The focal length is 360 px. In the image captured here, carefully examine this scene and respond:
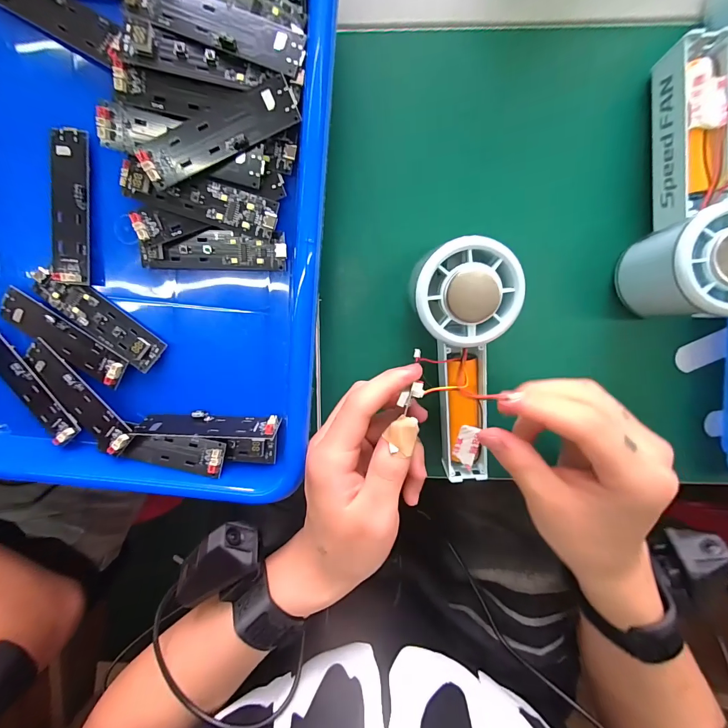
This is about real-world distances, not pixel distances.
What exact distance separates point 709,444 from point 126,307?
0.416m

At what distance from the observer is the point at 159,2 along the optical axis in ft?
0.616

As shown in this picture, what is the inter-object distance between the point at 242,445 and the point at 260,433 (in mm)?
26

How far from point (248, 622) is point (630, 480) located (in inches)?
9.39

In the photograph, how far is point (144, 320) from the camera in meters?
0.239

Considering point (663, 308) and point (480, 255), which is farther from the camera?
point (663, 308)

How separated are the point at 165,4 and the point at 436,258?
0.194 meters

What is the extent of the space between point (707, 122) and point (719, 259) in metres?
0.080

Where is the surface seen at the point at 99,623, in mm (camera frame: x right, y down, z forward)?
(-415, 407, 566)

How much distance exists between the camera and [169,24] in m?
0.189

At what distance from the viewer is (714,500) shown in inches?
26.74

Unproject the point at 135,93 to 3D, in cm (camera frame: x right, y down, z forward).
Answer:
(-12.5, -14.9, 19.8)

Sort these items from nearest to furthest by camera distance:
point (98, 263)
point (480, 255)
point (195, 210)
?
1. point (480, 255)
2. point (195, 210)
3. point (98, 263)

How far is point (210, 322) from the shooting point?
240mm

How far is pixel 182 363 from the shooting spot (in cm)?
24.3

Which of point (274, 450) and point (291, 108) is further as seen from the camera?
point (274, 450)

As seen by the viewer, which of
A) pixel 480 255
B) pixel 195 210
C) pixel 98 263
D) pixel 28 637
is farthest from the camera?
pixel 28 637

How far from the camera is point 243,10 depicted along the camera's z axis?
192 mm

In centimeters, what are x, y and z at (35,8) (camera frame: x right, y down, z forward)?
(-18.9, -20.5, 20.8)

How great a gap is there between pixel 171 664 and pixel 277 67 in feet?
1.256

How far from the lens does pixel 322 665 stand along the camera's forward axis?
267 mm

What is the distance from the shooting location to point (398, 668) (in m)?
0.262

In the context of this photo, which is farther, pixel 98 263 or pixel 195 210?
pixel 98 263
